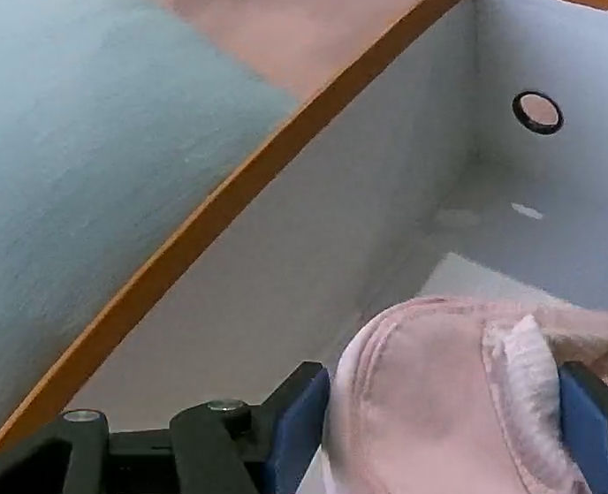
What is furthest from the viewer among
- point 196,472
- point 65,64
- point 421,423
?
point 65,64

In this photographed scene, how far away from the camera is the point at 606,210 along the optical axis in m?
0.255

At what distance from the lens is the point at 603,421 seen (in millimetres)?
97

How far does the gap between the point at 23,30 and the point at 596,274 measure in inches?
11.26

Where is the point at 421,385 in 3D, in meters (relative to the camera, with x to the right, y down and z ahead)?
(0.023, 0.029, 0.131)

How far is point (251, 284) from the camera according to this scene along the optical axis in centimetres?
21.1

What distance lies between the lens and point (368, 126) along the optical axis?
225 mm

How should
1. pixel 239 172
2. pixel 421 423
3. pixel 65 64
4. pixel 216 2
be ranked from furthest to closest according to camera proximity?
1. pixel 216 2
2. pixel 65 64
3. pixel 239 172
4. pixel 421 423

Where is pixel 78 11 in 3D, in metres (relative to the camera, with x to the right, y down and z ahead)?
(-0.116, -0.111, 0.293)

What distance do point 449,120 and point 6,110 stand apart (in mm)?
184

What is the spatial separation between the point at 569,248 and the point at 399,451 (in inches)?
6.38

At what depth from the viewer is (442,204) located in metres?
0.280

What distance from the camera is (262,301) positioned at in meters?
0.218

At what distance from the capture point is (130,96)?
25.0cm

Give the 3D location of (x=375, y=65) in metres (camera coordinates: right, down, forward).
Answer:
(0.023, -0.061, 0.213)

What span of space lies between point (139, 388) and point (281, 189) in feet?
0.247

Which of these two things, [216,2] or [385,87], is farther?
[216,2]

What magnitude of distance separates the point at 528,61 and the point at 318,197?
0.322ft

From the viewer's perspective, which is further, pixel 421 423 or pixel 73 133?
pixel 73 133

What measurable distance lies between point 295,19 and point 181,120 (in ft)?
0.668

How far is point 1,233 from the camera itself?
0.708ft

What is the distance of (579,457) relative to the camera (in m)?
0.108

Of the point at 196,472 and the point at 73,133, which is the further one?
the point at 73,133
